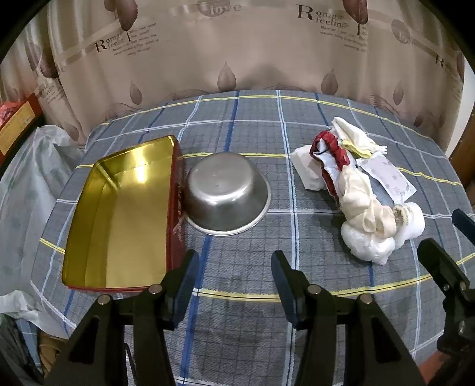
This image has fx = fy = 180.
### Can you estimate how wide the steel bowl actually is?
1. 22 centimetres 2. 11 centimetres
2.

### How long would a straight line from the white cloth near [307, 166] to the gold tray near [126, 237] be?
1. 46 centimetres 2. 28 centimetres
2.

